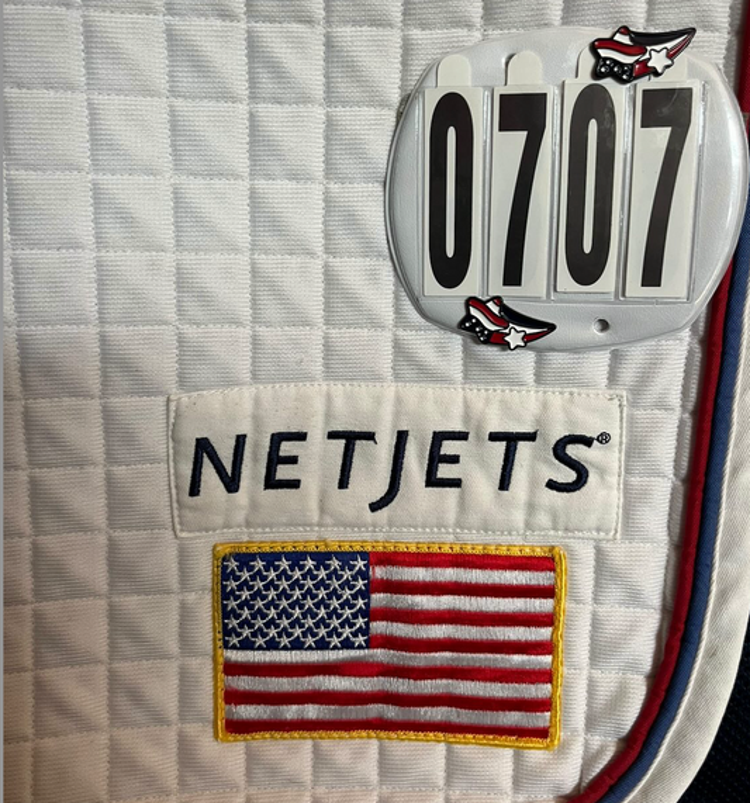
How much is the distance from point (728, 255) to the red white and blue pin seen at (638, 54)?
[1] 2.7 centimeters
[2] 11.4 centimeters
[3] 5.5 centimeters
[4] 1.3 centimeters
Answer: 3
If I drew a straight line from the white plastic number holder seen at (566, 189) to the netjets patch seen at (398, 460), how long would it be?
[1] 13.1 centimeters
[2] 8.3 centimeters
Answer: 2
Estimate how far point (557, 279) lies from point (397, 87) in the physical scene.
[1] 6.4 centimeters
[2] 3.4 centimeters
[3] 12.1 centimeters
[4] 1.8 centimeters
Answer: 1
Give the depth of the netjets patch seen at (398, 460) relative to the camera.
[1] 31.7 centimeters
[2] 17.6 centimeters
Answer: 1
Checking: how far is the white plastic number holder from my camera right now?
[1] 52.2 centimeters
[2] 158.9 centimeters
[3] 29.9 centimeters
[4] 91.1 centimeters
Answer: 3
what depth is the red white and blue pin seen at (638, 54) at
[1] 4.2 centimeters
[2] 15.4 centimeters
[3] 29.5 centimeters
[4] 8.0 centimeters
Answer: 3
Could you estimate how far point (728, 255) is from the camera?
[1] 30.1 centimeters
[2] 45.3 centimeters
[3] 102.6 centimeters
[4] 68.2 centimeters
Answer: 1
